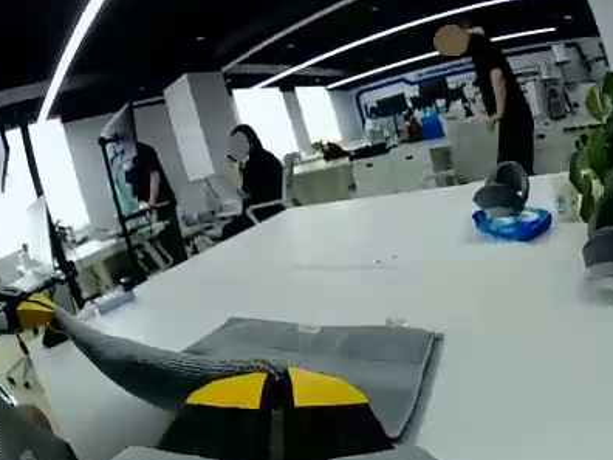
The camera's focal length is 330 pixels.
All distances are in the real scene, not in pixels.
How far is the point at (x=401, y=435) to the point at (x=119, y=208)? -> ~2.15 m
Guess how far the point at (x=392, y=158) is from the lens. -> 2.80 m from the camera.
Which is at less depth: the point at (x=401, y=435) or the point at (x=280, y=143)? -> The point at (x=401, y=435) is nearer.
Which is at a greater distance from the camera, the point at (x=160, y=322) or the point at (x=119, y=208)? -> The more distant is the point at (x=119, y=208).
Please tell me the depth of the point at (x=68, y=248) as seen from the camera. -> The camera is 2.62 m from the point at (x=68, y=248).
In this picture, how far from the camera is the point at (x=341, y=233)? -> 0.90 m from the camera.
Tell me how far it is between the point at (x=68, y=248) and the point at (x=280, y=143). -> About 3.98 m apart.
